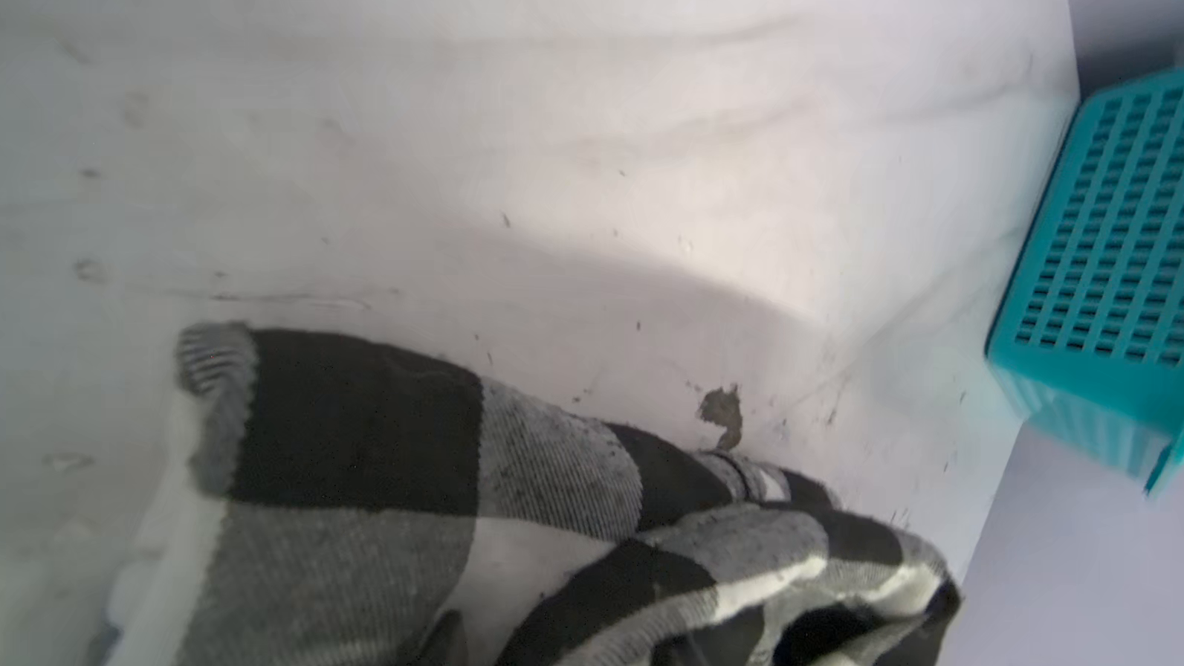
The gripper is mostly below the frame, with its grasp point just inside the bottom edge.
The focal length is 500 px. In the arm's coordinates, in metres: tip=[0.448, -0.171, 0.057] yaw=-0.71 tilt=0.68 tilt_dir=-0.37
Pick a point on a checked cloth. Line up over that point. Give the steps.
Checked cloth: at (341, 506)
Spot straight below the gripper: (563, 648)
Offset right in the image ~ -0.034 m
Offset up in the image ~ 0.037 m
Image right, in the arm's axes = (cos(yaw), sin(yaw)) = (cos(-0.71), sin(-0.71)) = (0.758, -0.652)
Image up, in the arm's axes = (-sin(yaw), cos(yaw)) = (0.652, 0.758)
Move = offset right * image right + offset up * image up = -0.034 * (0.758, -0.652) + 0.037 * (0.652, 0.758) = (-0.002, 0.050) m
New position = tip + move = (0.448, -0.171) + (-0.002, 0.050) = (0.446, -0.121) m
Length of the move = sqrt((-0.002)**2 + 0.050**2) = 0.050 m
Lined up before the move (within 0.02 m)? 0.050 >= 0.02, so no
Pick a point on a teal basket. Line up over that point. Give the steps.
Teal basket: at (1136, 227)
Spot straight below the gripper: (563, 648)
Offset right in the image ~ 0.433 m
Offset up in the image ~ 0.069 m
Image right, in the arm's axes = (cos(yaw), sin(yaw)) = (cos(-0.71), sin(-0.71)) = (0.758, -0.652)
Image up, in the arm's axes = (-sin(yaw), cos(yaw)) = (0.652, 0.758)
Move = offset right * image right + offset up * image up = 0.433 * (0.758, -0.652) + 0.069 * (0.652, 0.758) = (0.373, -0.230) m
New position = tip + move = (0.448, -0.171) + (0.373, -0.230) = (0.821, -0.401) m
Length of the move = sqrt(0.373**2 + (-0.230)**2) = 0.438 m
Lined up before the move (within 0.02 m)? 0.438 >= 0.02, so no
